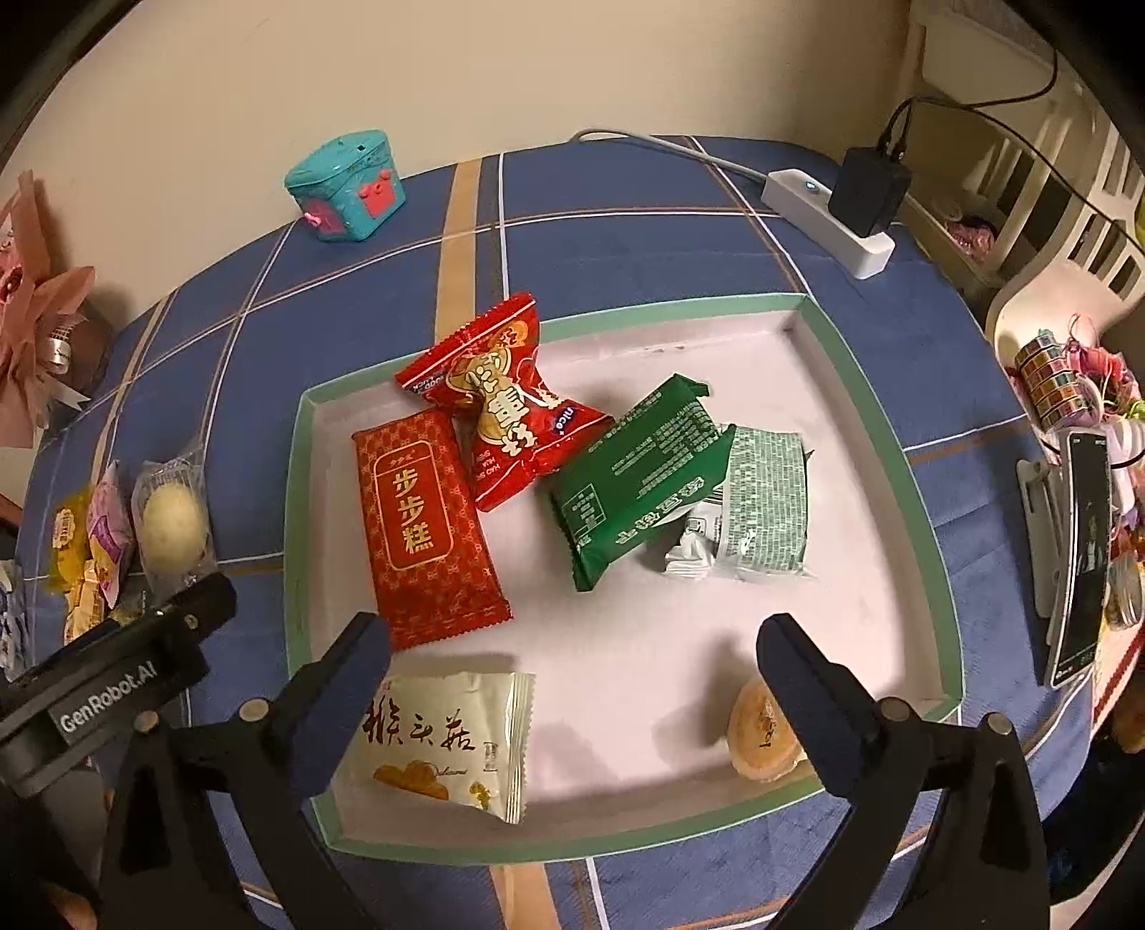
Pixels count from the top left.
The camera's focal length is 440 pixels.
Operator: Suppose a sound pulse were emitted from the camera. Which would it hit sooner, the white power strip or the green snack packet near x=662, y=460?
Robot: The green snack packet.
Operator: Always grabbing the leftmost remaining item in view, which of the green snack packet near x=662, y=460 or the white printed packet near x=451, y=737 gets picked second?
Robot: The green snack packet.
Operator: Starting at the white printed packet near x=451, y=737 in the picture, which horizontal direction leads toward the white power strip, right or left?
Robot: Right.
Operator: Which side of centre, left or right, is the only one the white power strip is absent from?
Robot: Left.
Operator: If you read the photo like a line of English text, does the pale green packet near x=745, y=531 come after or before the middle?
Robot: After.
